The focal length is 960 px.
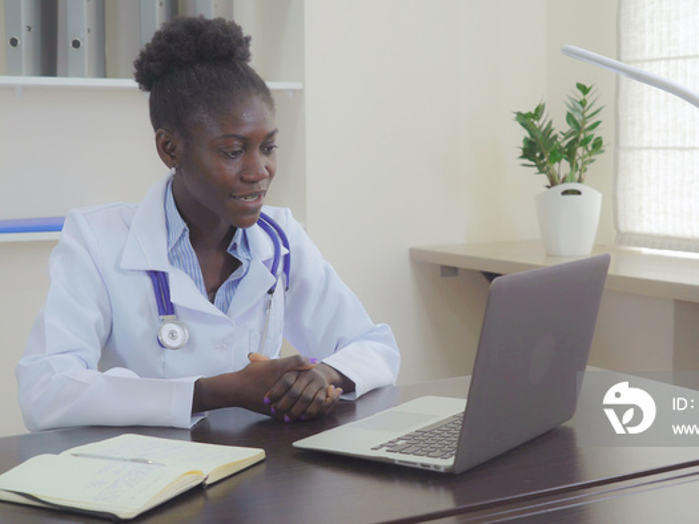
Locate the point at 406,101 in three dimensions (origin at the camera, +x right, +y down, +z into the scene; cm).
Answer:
(18, -49, 295)

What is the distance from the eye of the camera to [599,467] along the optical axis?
1.07 m

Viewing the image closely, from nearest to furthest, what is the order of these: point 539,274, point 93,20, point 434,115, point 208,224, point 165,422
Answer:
point 539,274
point 165,422
point 208,224
point 93,20
point 434,115

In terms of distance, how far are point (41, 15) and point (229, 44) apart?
3.08 ft

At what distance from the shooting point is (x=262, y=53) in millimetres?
2921

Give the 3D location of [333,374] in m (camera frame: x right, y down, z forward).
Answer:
(-0.02, 0.16, 1.40)

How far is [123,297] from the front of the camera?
150 cm

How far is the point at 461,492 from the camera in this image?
968mm

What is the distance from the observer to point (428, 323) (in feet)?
10.1

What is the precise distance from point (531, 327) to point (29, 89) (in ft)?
6.33

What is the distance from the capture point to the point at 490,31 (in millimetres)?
3094

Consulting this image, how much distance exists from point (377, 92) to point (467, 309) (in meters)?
0.78

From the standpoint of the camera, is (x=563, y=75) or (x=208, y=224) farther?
(x=563, y=75)

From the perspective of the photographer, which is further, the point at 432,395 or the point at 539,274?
the point at 432,395

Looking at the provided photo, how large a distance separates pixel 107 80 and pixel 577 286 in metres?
1.66

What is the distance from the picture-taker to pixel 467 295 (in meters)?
3.14

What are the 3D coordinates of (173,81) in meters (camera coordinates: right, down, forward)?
(-0.30, -0.31, 1.63)

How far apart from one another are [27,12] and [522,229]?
170cm

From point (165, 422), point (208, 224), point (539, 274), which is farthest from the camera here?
point (208, 224)

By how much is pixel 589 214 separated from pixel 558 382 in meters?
1.64

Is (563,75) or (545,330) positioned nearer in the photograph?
(545,330)

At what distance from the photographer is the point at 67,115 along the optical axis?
8.61 ft

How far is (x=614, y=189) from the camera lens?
300 centimetres
